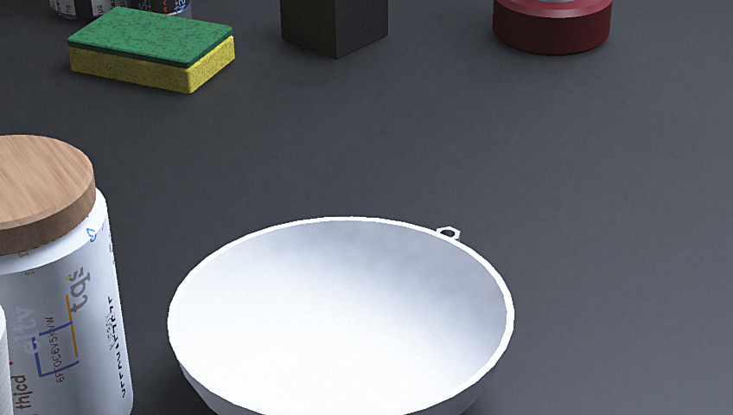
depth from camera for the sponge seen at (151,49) about 86.2 centimetres
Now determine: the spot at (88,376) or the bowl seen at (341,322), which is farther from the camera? the bowl seen at (341,322)
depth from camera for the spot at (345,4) about 88.9 centimetres
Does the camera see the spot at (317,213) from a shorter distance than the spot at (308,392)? no
